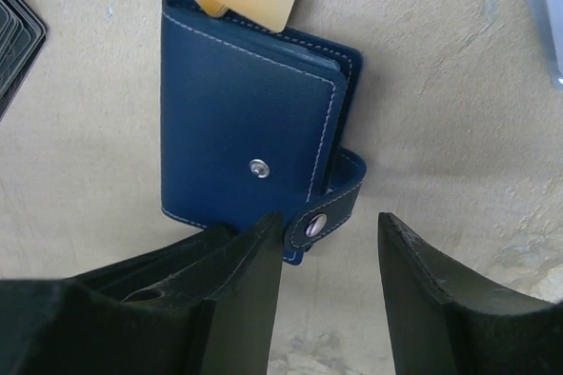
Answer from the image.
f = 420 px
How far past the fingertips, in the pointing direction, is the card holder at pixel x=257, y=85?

Around 35 millimeters forward.

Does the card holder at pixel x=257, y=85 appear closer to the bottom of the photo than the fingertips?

No.

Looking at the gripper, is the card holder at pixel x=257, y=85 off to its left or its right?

Left!

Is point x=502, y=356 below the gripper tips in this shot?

Yes.

